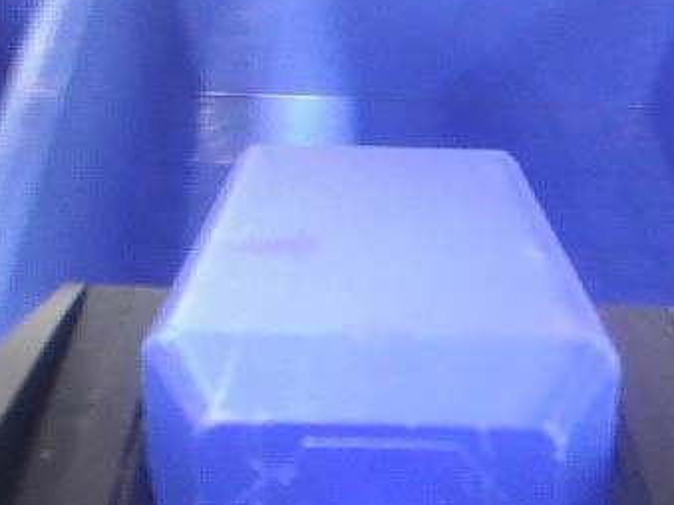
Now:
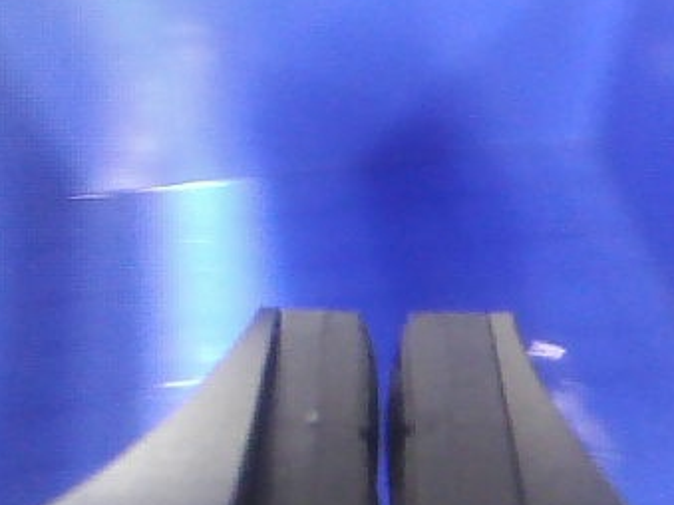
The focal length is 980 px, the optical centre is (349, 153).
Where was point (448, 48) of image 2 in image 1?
[531, 3]
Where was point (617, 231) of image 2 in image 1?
[657, 182]
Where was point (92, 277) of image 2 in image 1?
[202, 153]
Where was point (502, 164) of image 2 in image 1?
[562, 118]
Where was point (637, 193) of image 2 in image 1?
out of view
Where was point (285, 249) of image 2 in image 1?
hidden
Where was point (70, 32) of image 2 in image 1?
out of view
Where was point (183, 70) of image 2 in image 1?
out of view
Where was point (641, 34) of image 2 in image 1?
out of view
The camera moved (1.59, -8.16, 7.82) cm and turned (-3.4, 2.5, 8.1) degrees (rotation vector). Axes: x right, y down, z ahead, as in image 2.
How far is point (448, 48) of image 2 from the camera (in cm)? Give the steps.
In image 1: (531, 3)
Lens distortion: small
With the camera's turn undone = (531, 3) rotated by (3.4, -2.5, -8.1) degrees = (462, -77)
Shift in y = -77 - 48 = -125 px
Pixels from centre = -77 - 153 = -230 px
Depth = (focal length · move down - pixels from centre · move ahead) / shift = (980 · (-8.16) - (-230) · 7.82) / (-125) = (-7996.8 - (-1798.6)) / (-125) = -6198.2 / (-125) = 49.6 cm
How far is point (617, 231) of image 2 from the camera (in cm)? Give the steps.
In image 1: (657, 182)
Lens distortion: small
With the camera's turn undone = (657, 182) rotated by (3.4, -2.5, -8.1) degrees = (608, 84)
Shift in y = 84 - 231 = -147 px
Pixels from centre = 84 - 153 = -69 px
Depth = (focal length · move down - pixels from centre · move ahead) / shift = (980 · (-8.16) - (-69) · 7.82) / (-147) = (-7996.8 - (-539.58)) / (-147) = -7457.22 / (-147) = 50.7 cm
